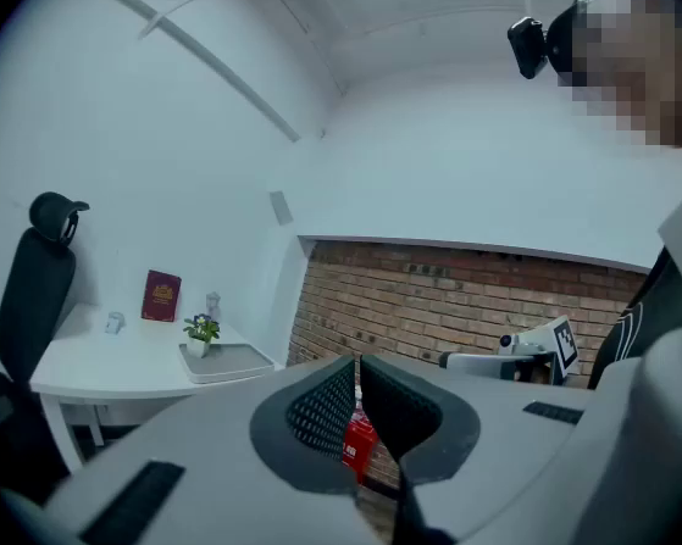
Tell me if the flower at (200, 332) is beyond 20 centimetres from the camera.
Yes.

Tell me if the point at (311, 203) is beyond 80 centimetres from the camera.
Yes.

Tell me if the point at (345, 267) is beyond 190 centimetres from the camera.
No.

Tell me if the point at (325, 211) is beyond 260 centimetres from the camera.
No.

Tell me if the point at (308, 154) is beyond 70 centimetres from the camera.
Yes.

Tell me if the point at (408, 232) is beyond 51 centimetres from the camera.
Yes.

